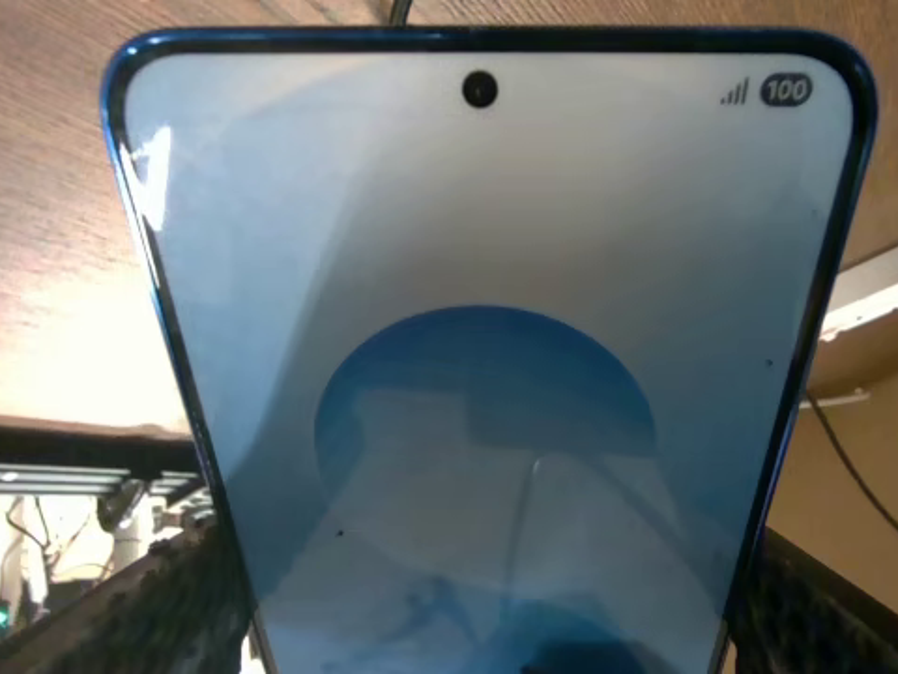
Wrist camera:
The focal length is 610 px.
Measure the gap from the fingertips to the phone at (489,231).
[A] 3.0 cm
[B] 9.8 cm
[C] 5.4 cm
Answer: [C] 5.4 cm
